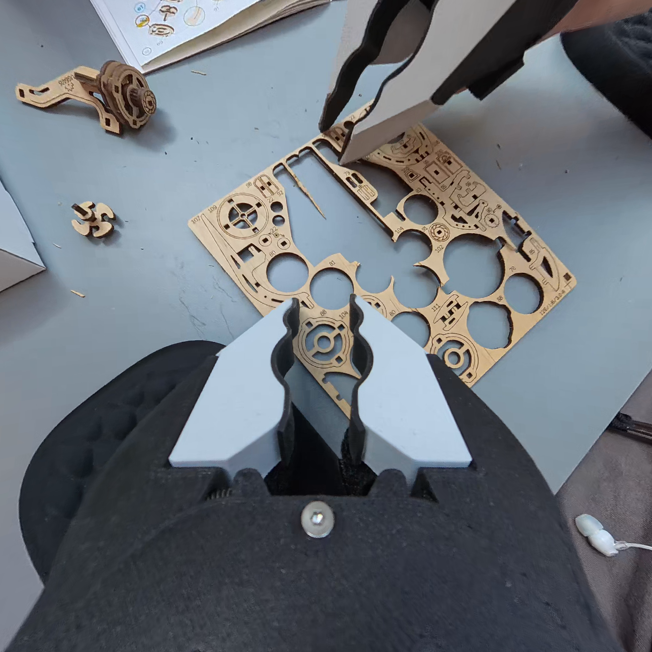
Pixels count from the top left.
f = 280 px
depth at the grey desk near [165, 164]: 177 mm.
depth at the wooden sheet near [382, 250]: 176 mm.
depth at the surface at [496, 342]: 169 mm.
depth at the ringed disc near [322, 342]: 164 mm.
depth at the surface at [301, 408]: 156 mm.
depth at the surface at [140, 375]: 138 mm.
camera depth of the surface at [597, 407]: 166 mm.
the surface at [640, 364] camera range: 172 mm.
